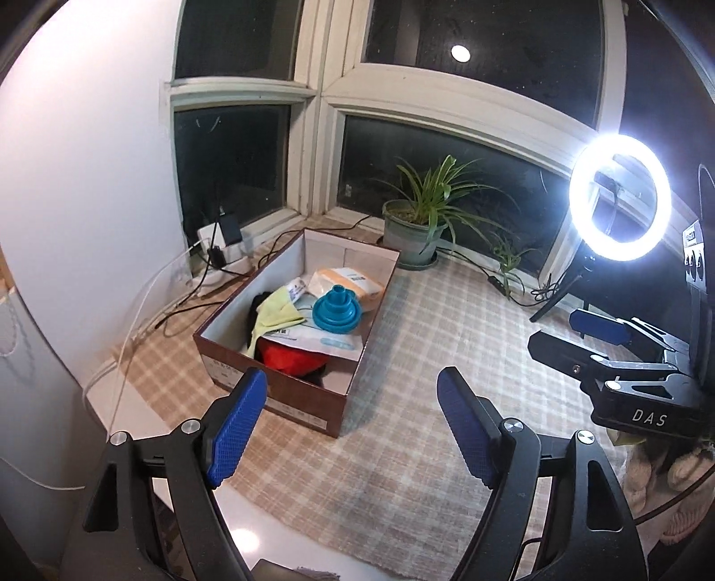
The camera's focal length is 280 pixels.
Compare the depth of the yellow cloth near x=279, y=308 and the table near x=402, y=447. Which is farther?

the yellow cloth

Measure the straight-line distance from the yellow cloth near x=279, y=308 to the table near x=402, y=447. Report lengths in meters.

0.24 m

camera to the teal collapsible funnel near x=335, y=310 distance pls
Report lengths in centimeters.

32 cm

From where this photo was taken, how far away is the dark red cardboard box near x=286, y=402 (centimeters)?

28 cm

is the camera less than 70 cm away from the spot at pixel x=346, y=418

yes

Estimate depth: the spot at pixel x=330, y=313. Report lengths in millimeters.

325 mm

